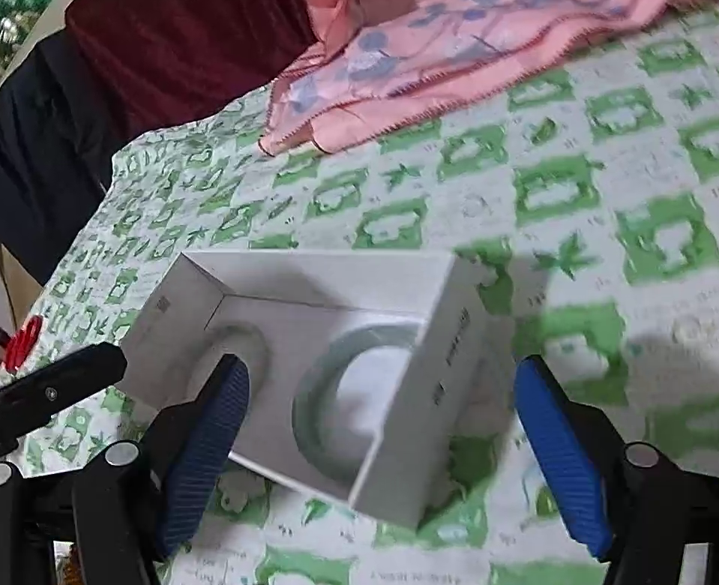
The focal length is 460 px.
Of the two, the spot at (193, 459) and the spot at (506, 321), the farther is the spot at (506, 321).
The spot at (284, 494) sits 19 cm from the camera.
Along the viewing axis, the spot at (381, 7) lies beyond the spot at (483, 408) by 32 cm.
The z-distance from the camera to the spot at (331, 581) is 15 cm.
Taking depth into account, the spot at (506, 321) and the spot at (483, 408) are 4 cm apart.
The camera sees the spot at (612, 212) at a depth of 18 cm.
The direct distance between the spot at (381, 7) and the spot at (331, 581) works out to 57 cm.
